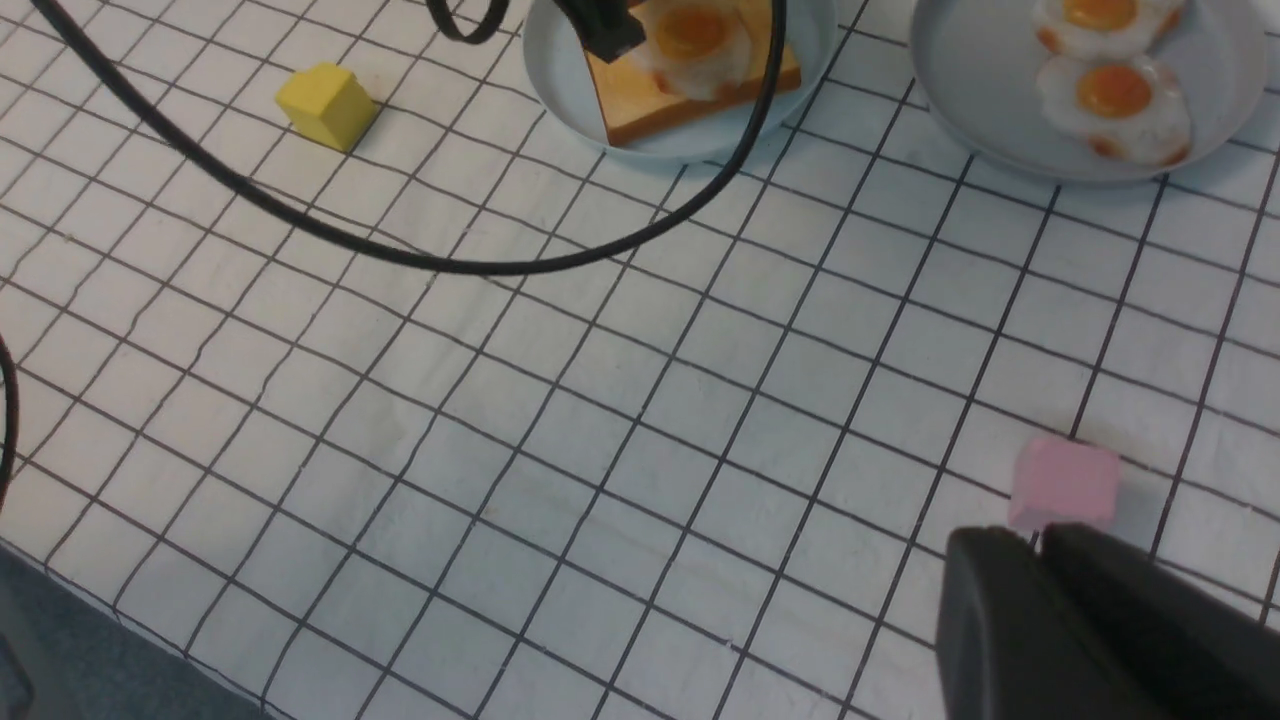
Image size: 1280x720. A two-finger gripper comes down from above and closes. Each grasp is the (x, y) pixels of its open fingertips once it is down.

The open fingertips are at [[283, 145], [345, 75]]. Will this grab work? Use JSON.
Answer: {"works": true}

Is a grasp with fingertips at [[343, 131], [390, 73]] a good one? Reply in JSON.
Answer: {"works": false, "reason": "finger_hits_object"}

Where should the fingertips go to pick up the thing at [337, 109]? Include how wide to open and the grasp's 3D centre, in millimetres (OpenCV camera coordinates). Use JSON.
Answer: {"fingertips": [[327, 158], [374, 88]], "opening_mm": 56, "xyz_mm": [-188, -155, 557]}

